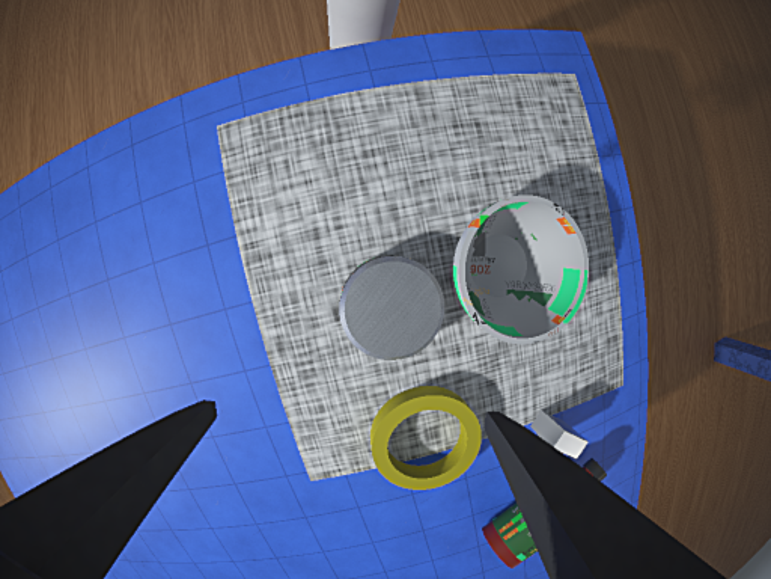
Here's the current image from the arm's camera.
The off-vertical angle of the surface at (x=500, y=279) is 90 degrees.
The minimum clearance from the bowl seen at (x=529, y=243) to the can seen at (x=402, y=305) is 12 mm.
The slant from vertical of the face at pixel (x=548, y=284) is 28 degrees.
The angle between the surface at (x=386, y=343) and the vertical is 90 degrees.
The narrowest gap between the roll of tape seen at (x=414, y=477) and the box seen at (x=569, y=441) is 65 mm.
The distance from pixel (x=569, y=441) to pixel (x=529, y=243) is 195 mm.
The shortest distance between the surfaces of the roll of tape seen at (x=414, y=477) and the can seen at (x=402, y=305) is 41 mm.
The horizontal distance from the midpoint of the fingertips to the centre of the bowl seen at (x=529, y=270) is 144 mm.
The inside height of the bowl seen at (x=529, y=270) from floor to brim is 61 mm.
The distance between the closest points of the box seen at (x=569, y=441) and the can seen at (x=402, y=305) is 158 mm.
